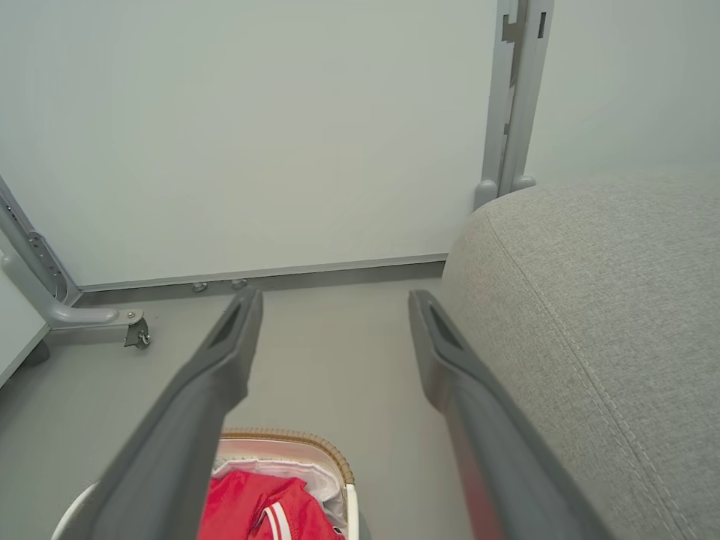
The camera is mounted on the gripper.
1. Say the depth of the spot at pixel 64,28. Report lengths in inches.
20.7 in
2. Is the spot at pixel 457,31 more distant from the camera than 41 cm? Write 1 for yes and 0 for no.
1
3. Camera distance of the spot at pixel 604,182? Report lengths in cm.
42.2 cm
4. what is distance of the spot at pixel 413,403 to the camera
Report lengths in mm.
616 mm
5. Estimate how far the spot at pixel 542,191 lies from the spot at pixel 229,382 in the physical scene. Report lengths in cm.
44.5 cm
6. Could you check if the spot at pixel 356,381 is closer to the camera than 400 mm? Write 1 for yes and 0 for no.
0
